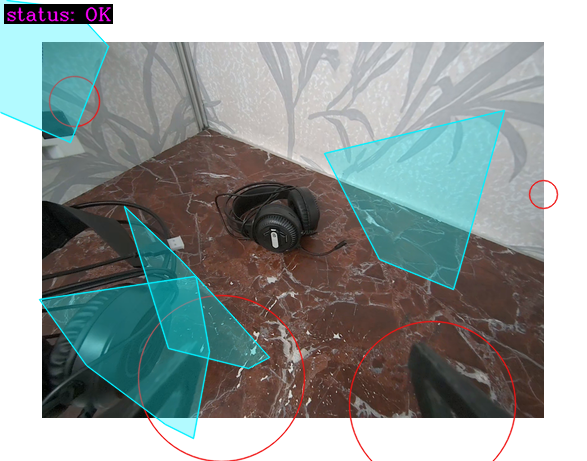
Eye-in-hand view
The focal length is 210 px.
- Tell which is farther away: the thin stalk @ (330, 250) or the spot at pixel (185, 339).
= thin stalk @ (330, 250)
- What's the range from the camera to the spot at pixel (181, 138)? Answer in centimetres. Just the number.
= 82.8
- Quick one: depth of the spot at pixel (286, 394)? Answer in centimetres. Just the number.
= 31.5
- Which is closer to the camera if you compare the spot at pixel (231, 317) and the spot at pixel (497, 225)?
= spot at pixel (231, 317)
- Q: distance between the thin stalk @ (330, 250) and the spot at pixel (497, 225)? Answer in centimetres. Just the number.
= 44.3
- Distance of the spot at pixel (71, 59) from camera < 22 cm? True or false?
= False
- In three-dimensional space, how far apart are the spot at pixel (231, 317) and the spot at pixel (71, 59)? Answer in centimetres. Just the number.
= 67.9
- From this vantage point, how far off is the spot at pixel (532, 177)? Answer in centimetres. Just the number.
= 43.3
